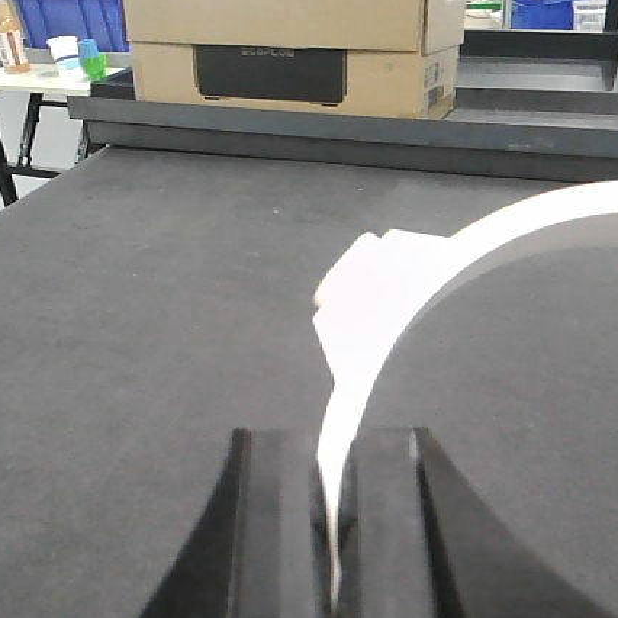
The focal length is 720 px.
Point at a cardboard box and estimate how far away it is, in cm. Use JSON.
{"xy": [383, 84], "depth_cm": 101.7}
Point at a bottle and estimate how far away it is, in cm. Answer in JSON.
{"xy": [13, 55], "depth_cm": 175.3}
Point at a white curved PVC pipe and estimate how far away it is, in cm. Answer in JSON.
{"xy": [390, 277], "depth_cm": 12.5}
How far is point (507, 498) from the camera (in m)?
0.510
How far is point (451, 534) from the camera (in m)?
0.088
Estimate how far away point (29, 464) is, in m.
0.563
